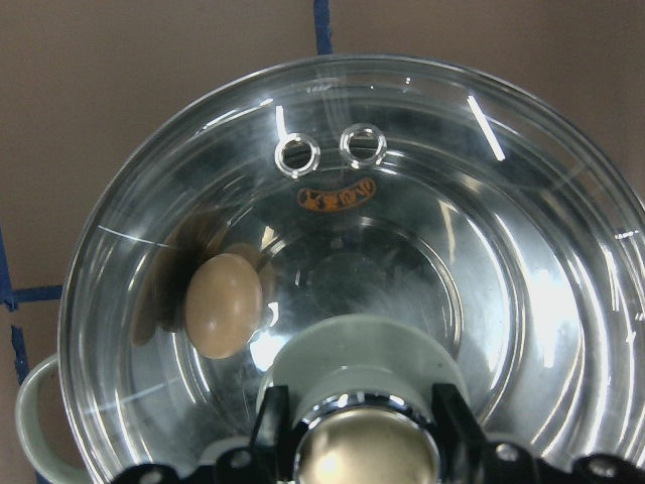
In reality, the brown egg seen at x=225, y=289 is 4 centimetres wide.
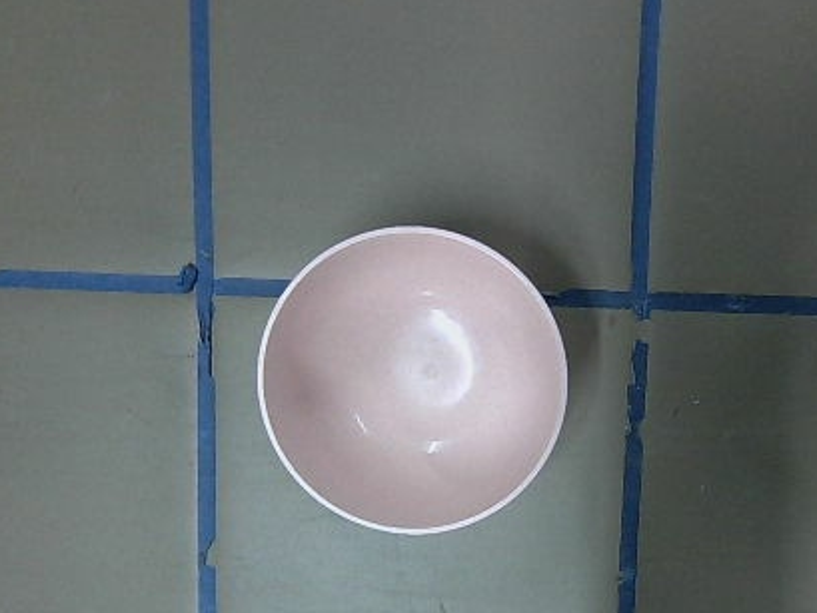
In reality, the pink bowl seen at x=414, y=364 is 15 centimetres wide.
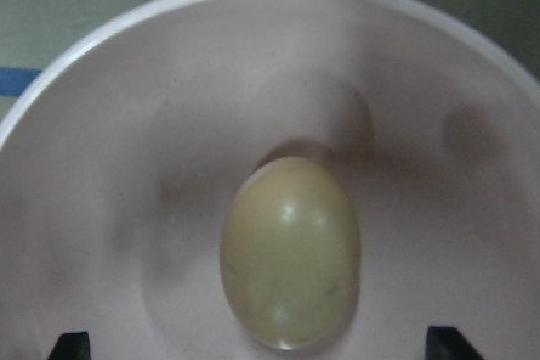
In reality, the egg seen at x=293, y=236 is 4 centimetres wide.
